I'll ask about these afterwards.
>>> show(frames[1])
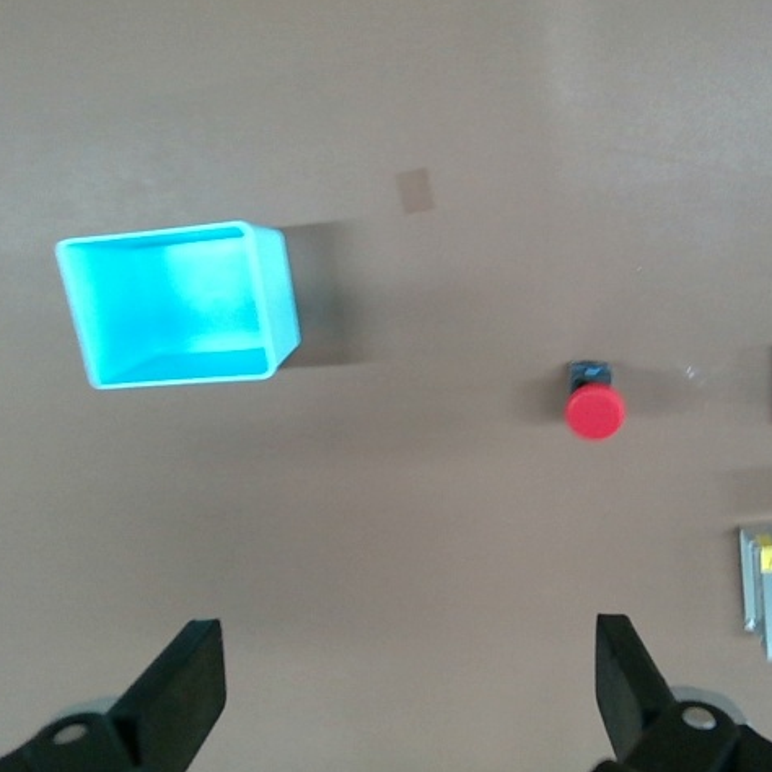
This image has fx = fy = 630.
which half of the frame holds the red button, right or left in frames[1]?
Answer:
right
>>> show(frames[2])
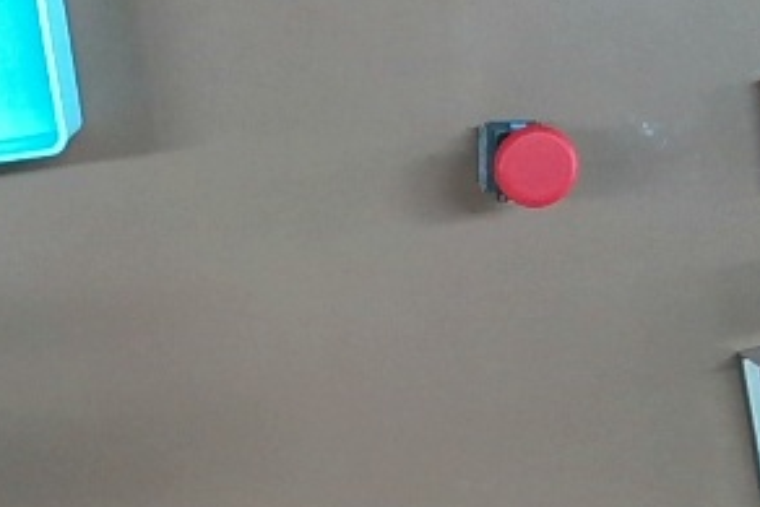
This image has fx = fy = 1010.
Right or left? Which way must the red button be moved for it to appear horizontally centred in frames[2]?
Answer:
left
